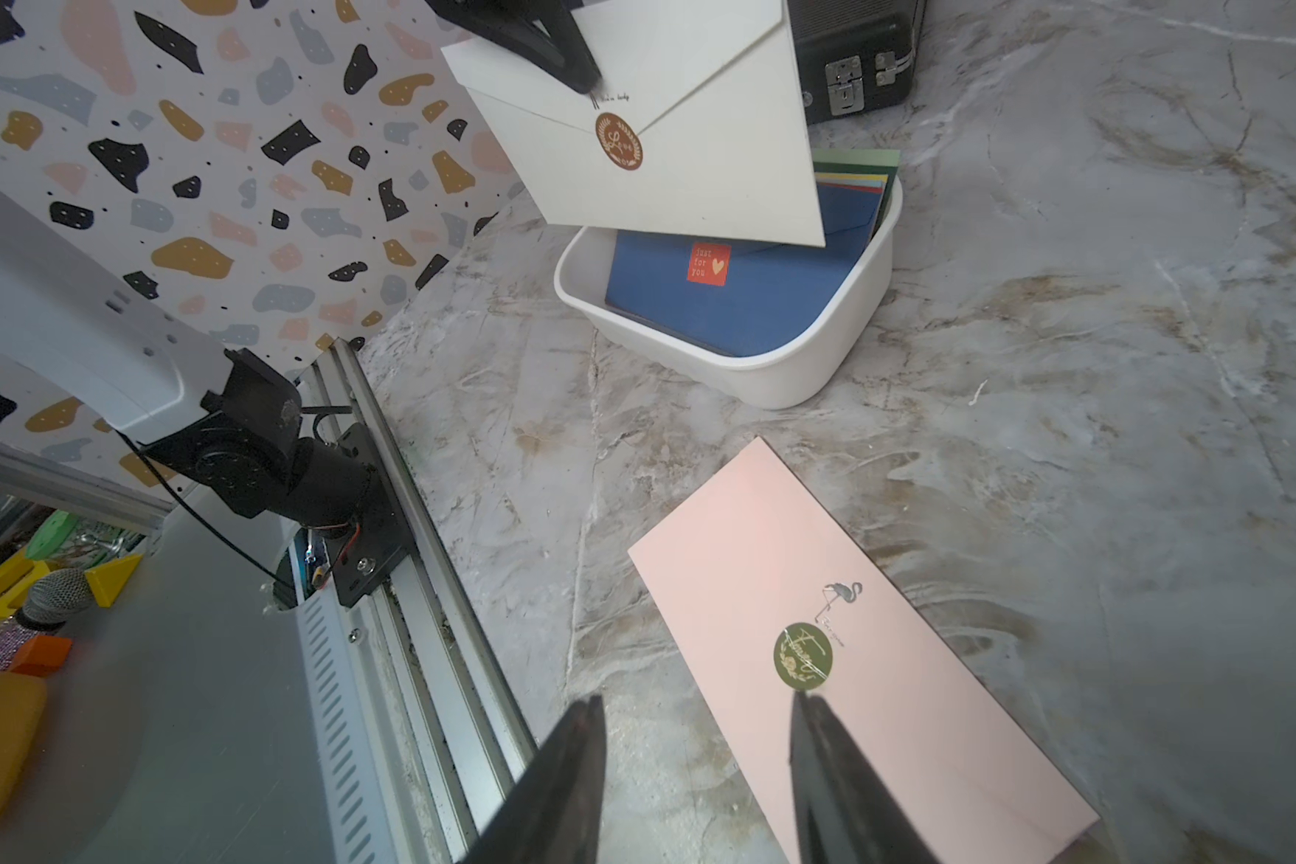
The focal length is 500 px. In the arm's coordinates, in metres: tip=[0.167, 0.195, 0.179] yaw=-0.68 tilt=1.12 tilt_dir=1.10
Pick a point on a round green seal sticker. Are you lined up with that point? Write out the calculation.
Round green seal sticker: at (804, 647)
Spot straight below the gripper: (845, 775)
Gap right in the image: about -0.012 m
Gap up in the image: about 0.051 m
Image right, in the arm's axes = (cos(yaw), sin(yaw)) = (cos(-0.68), sin(-0.68)) = (0.778, -0.629)
Image up, in the arm's axes = (-sin(yaw), cos(yaw)) = (0.629, 0.778)
Move = gap right * image right + gap up * image up = -0.012 * (0.778, -0.629) + 0.051 * (0.629, 0.778) = (0.023, 0.047) m
New position = tip + move = (0.167, 0.195) + (0.023, 0.047) = (0.190, 0.242) m
Length of the move = sqrt(0.023^2 + 0.047^2) = 0.052 m
Lined up (within 0.02 m)? 0.052 >= 0.02, so no
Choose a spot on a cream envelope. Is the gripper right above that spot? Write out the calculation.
Cream envelope: at (695, 158)
Spot straight below the gripper: (845, 775)
Gap right in the image: about -0.014 m
Gap up in the image: about 0.241 m
Image right, in the arm's axes = (cos(yaw), sin(yaw)) = (cos(-0.68), sin(-0.68)) = (0.778, -0.629)
Image up, in the arm's axes = (-sin(yaw), cos(yaw)) = (0.629, 0.778)
Move = gap right * image right + gap up * image up = -0.014 * (0.778, -0.629) + 0.241 * (0.629, 0.778) = (0.141, 0.196) m
New position = tip + move = (0.167, 0.195) + (0.141, 0.196) = (0.308, 0.391) m
Length of the move = sqrt(0.141^2 + 0.196^2) = 0.241 m
Lined up (within 0.02 m)? 0.241 >= 0.02, so no
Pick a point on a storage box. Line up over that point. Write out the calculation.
Storage box: at (774, 379)
Spot straight below the gripper: (845, 775)
Gap right in the image: about -0.004 m
Gap up in the image: about 0.177 m
Image right, in the arm's axes = (cos(yaw), sin(yaw)) = (cos(-0.68), sin(-0.68)) = (0.778, -0.629)
Image up, in the arm's axes = (-sin(yaw), cos(yaw)) = (0.629, 0.778)
Move = gap right * image right + gap up * image up = -0.004 * (0.778, -0.629) + 0.177 * (0.629, 0.778) = (0.108, 0.140) m
New position = tip + move = (0.167, 0.195) + (0.108, 0.140) = (0.275, 0.335) m
Length of the move = sqrt(0.108^2 + 0.140^2) = 0.177 m
Lined up to begin with (within 0.02 m)? 0.177 >= 0.02, so no
